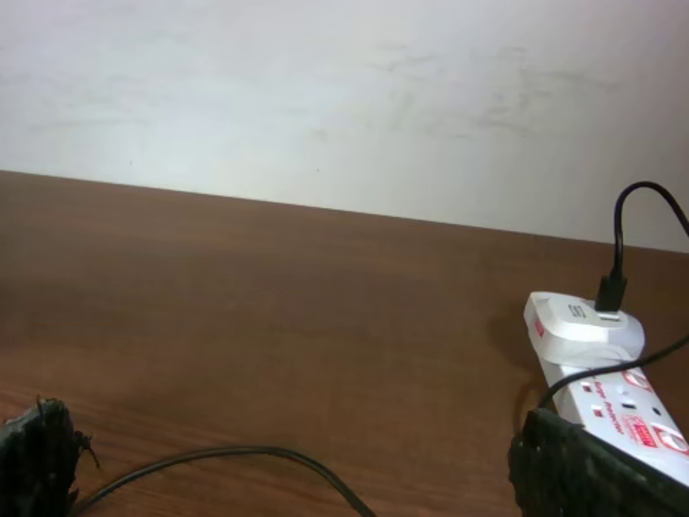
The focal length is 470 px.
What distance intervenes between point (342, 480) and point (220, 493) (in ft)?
0.237

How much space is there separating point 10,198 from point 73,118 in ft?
0.455

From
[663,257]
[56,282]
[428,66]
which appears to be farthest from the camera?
[663,257]

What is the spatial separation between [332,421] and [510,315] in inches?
8.81

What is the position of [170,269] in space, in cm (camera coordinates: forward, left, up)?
(46.6, 18.0, -1.1)

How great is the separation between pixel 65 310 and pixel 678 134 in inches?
26.52

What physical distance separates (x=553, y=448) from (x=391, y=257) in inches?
17.82

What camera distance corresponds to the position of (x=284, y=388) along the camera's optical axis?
0.341m

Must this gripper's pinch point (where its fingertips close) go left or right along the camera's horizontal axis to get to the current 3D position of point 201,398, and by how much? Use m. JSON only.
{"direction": "left", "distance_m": 0.092}

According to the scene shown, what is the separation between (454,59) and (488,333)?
317mm

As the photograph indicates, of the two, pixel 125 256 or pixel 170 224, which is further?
pixel 170 224

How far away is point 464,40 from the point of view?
1.754ft

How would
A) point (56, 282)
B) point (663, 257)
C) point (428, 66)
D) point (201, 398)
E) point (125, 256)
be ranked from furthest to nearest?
1. point (663, 257)
2. point (428, 66)
3. point (125, 256)
4. point (56, 282)
5. point (201, 398)

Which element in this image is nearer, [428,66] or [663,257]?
[428,66]

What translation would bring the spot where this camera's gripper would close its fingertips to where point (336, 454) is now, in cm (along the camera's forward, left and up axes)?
(20.2, -0.4, -9.0)

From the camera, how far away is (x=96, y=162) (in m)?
0.639

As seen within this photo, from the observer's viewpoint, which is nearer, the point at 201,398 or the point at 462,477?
the point at 462,477

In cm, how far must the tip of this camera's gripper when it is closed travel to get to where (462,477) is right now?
23.7

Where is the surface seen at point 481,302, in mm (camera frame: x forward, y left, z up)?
(474, -134, -43)

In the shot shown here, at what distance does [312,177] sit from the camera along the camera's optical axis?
0.623 metres

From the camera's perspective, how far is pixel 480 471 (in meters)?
0.299

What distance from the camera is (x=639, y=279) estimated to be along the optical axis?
552 mm

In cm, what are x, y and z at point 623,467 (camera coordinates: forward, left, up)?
(7.2, -4.0, -3.1)

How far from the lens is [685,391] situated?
15.39 inches

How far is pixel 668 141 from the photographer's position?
56.7 centimetres

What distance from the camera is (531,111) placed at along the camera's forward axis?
0.564m

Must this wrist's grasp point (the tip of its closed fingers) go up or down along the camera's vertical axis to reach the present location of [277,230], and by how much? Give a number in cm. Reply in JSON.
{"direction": "up", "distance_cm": 6.9}
